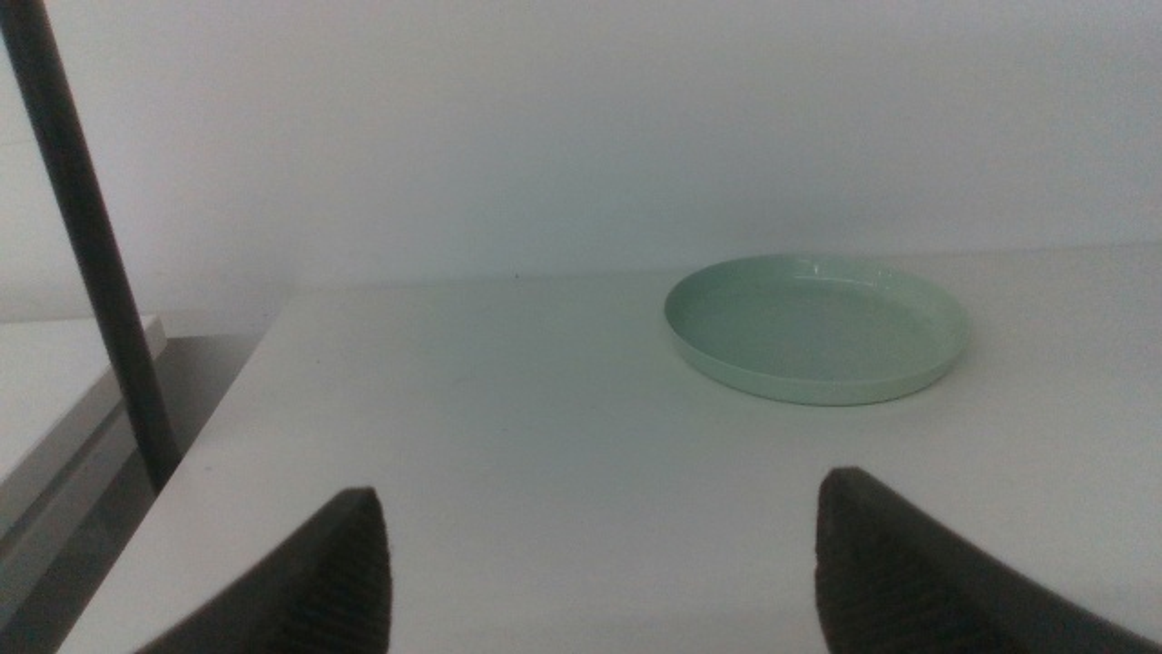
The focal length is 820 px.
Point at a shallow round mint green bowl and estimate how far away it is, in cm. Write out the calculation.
Pixel: (817, 329)
Edges: (672, 330), (966, 330)
Size in pixels = 966 - 672 = 294 px
True size ~ 18.2 cm
Depth = focal length * true size / size in pixels = 820 * 18.2 / 294 = 50.8 cm
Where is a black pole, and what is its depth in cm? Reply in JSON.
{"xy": [29, 42], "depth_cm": 34.8}
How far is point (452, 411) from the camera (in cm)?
48.3
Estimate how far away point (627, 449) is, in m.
0.441
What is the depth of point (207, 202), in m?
0.625
